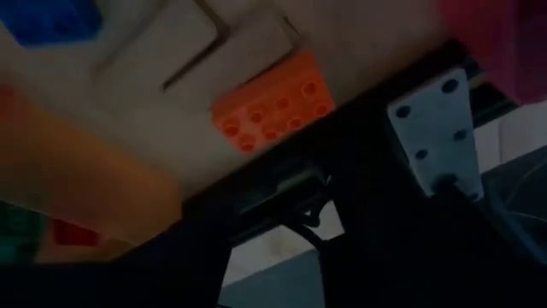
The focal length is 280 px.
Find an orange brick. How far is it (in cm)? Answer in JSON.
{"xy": [275, 111], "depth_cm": 15.3}
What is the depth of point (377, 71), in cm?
18.4
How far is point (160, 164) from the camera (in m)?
0.217
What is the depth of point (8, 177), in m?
0.129
